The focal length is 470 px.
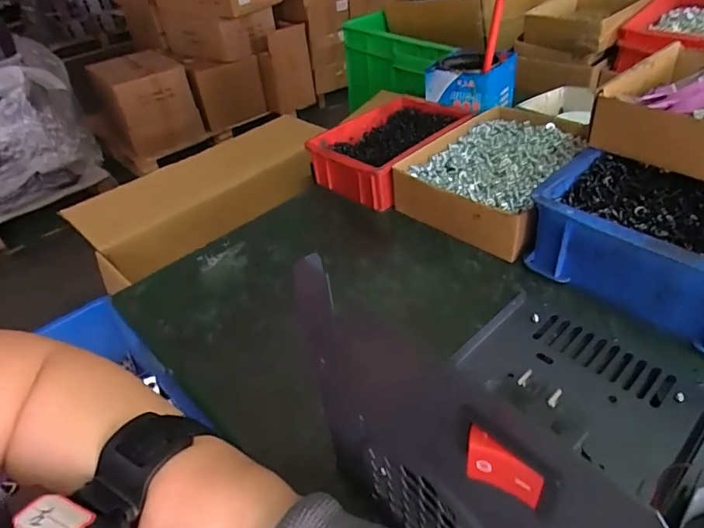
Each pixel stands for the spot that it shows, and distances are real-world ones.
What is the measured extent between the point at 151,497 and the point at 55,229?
7.594 feet

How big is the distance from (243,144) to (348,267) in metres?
0.633

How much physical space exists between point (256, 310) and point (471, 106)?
0.406m

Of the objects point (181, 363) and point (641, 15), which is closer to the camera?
point (181, 363)

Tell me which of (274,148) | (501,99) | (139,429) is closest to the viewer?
(139,429)

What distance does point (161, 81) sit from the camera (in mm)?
2380

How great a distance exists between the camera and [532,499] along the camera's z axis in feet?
0.442

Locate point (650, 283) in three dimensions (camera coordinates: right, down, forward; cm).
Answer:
(24.2, 1.6, 37.6)

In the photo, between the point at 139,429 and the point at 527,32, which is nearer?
the point at 139,429

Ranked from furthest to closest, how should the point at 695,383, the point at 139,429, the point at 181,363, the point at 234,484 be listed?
the point at 181,363, the point at 695,383, the point at 139,429, the point at 234,484

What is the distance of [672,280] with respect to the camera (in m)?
0.361

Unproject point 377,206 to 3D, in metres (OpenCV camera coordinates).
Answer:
(0.031, -0.068, 0.561)

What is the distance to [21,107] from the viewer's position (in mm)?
2009

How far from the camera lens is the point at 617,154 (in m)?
0.459

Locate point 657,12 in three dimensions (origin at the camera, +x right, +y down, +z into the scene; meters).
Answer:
(0.509, -0.419, 0.774)

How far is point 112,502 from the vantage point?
0.234 m

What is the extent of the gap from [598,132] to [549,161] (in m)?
0.079

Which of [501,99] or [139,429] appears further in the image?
[501,99]

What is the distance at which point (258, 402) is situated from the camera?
1.211 feet

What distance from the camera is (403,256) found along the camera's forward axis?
49.5 centimetres

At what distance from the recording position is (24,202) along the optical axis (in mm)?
2148

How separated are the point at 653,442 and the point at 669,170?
26.8 centimetres

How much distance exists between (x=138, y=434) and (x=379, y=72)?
1.145 m
